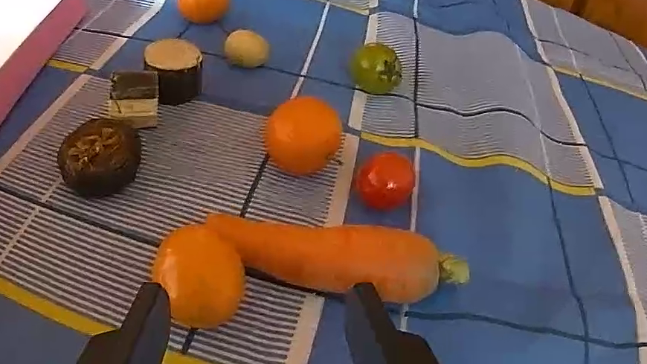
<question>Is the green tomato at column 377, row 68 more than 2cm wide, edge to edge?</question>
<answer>Yes.</answer>
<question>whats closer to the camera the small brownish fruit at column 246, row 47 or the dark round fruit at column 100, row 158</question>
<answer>dark round fruit</answer>
